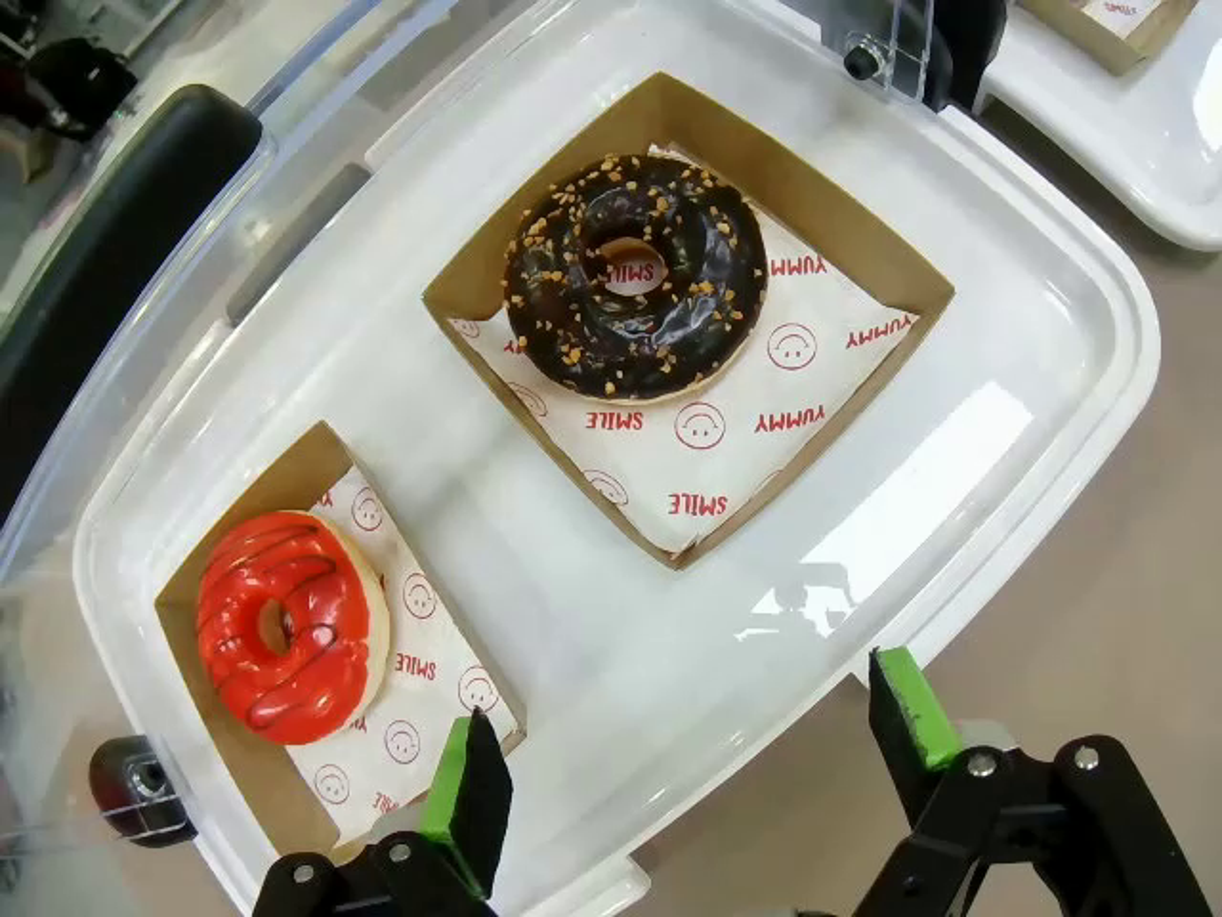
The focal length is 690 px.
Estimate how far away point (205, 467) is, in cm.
29.4
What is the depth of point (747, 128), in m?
0.227
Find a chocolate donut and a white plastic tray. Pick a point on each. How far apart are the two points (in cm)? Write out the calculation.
Chocolate donut: pixel (608, 344), depth ≈ 22.5 cm
White plastic tray: pixel (655, 677), depth ≈ 23.5 cm
Offset in the image plane ≈ 11.5 cm
Depth offset = 23.5 - 22.5 = 1.0 cm
Distance = sqrt(offset in the image plane^2 + depth offset^2) = sqrt(11.5^2 + 1.0^2) = 11.5 cm
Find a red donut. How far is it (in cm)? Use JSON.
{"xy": [294, 696], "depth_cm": 23.6}
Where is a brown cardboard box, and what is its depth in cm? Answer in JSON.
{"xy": [663, 113], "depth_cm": 24.0}
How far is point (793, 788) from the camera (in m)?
0.226
